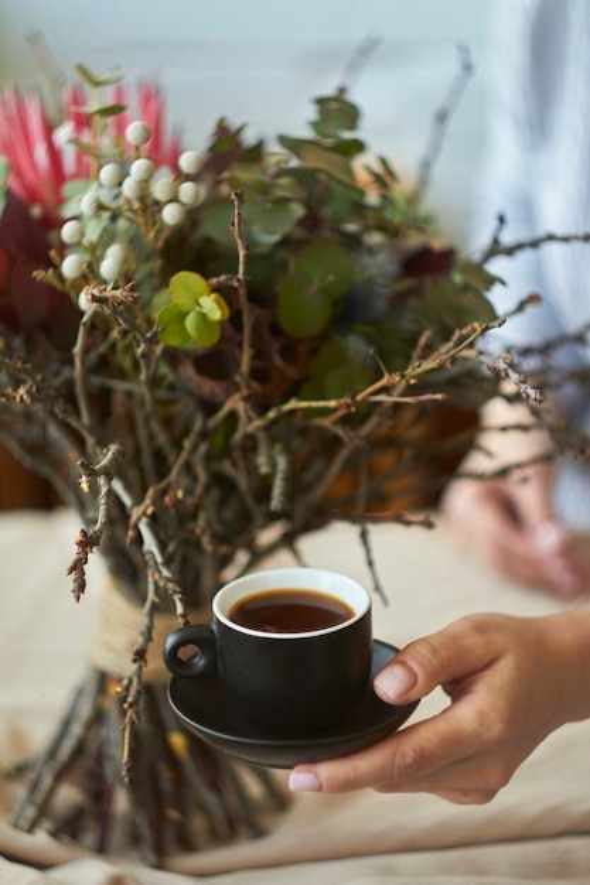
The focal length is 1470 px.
1. The espresso coffee @ (289, 611) — real length? Spell it out.
two inches
2. Quick one: depth of the eucalyptus leaf @ (320, 157)? Spell it out.
twenty-seven inches
3. The cup handle @ (193, 639) is how far from the black espresso cup @ (283, 648)? Spell it out.
two inches
4. I need the length of the black saucer @ (273, 748). Spell it out.
four inches
5. With the gripper opened to 1 inch, will the black espresso cup @ (283, 648) fit between the fingers?
no
